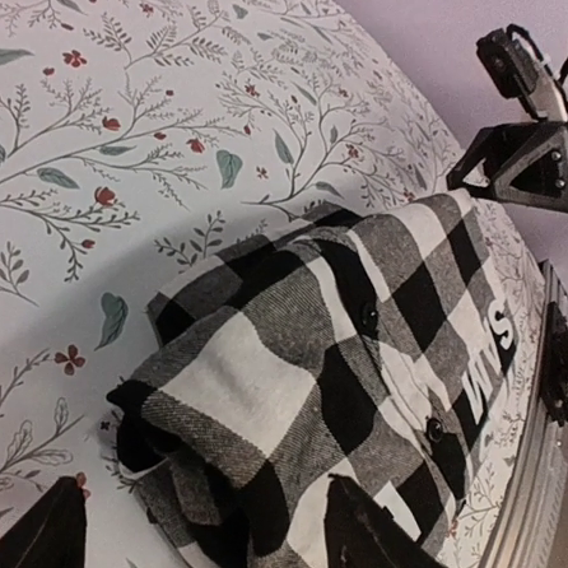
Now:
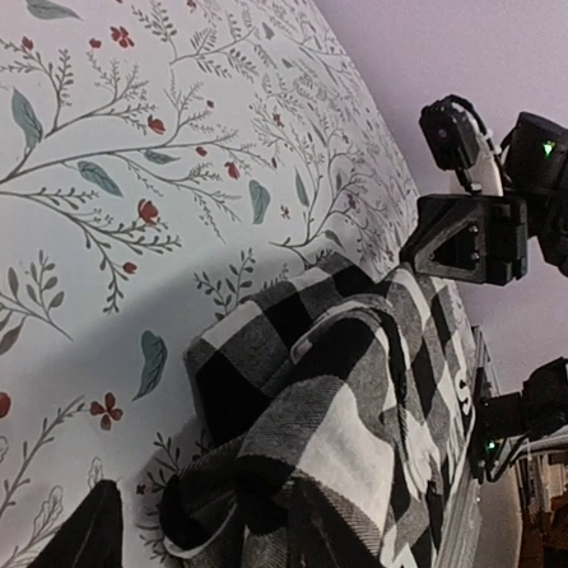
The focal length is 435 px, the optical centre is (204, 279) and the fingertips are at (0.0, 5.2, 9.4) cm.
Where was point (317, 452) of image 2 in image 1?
[191, 375]
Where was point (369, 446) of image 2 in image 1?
[263, 370]
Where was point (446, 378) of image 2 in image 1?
[464, 309]
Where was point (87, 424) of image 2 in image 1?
[52, 371]
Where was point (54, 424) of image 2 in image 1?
[23, 371]
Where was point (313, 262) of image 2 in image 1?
[300, 214]
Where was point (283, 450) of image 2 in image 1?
[157, 374]
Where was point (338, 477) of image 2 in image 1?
[206, 397]
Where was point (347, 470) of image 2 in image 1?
[223, 392]
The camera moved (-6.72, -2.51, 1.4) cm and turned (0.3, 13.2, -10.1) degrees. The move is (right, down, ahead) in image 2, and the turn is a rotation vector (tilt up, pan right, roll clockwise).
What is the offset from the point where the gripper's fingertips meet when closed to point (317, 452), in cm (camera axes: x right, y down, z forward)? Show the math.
In image 1: (191, 375)
Lens distortion: noticeable, but triangulation still works here
Without the rotation = (191, 375) rotated by (-0.3, -13.2, 10.1) degrees = (71, 368)
Parallax in x = 71 - 317 = -246 px
Pixels from centre = 71 - 204 = -133 px
Depth = (focal length × move right - pixels from centre × move ahead) / parallax = (435 × (-6.72) - (-133) × 1.4) / (-246) = (-2923.2 - (-186.2)) / (-246) = -2737 / (-246) = 11.1 cm
Right of the camera ≈ 3.1 cm
Down from the camera ≈ 4.8 cm
From the fingertips = (right, down, depth) - fingertips = (3.1, 4.8, 11.1) - (0.0, 5.2, 9.4) = (3.1, -0.4, 1.7) cm
Between the fingers? no
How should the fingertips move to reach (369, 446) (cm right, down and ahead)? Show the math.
In image 1: (263, 370)
Lens distortion: too large to triangulate
Estimated depth ≈ 12.0 cm
Right of the camera ≈ 5.1 cm
Down from the camera ≈ 5.1 cm
From the fingertips = (right, down, depth) - fingertips = (5.1, 5.1, 12.0) - (0.0, 5.2, 9.4) = (5.1, -0.1, 2.6) cm
Between the fingers? no
